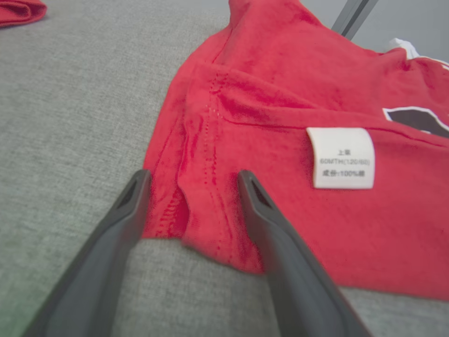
In reality, the small white tag is 2.7 cm wide.
Between the garment at [277, 78] and the small white tag, the lens is nearest to the small white tag.
As the crow flies, the small white tag at [343, 146] to the garment at [277, 78] is 6.3 cm.
